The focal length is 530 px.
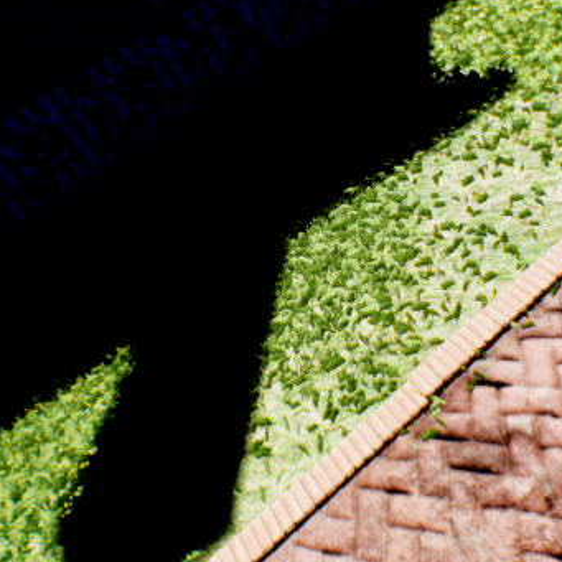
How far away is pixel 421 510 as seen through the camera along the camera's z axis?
2.92m

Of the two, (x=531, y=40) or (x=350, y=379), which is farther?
(x=531, y=40)

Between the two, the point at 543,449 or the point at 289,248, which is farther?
the point at 289,248

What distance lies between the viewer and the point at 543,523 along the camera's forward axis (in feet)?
8.68

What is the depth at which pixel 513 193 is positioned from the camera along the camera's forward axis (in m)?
3.95

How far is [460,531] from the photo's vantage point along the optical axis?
2781mm

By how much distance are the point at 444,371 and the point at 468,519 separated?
780mm

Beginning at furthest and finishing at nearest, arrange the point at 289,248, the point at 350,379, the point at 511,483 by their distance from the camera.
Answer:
the point at 289,248, the point at 350,379, the point at 511,483

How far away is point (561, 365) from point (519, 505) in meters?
0.81

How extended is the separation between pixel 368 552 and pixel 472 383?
1059mm

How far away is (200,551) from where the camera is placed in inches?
130

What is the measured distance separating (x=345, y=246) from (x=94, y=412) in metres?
2.22

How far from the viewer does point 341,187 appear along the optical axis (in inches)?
182

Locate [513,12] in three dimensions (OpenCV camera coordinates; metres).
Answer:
(2.58, -2.97, 5.31)

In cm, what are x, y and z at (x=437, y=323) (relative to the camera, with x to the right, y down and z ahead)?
(105, 26, 352)

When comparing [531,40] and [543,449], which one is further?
[531,40]

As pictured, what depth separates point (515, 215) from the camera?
383 centimetres

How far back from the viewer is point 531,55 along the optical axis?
4.64 m

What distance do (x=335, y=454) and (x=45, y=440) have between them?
223 cm

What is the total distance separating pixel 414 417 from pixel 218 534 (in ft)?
4.33

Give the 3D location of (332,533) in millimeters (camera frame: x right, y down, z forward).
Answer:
(291, 1320, 3045)

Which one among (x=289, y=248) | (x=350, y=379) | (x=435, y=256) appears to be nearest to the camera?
(x=350, y=379)

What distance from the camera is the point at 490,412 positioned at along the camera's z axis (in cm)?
305
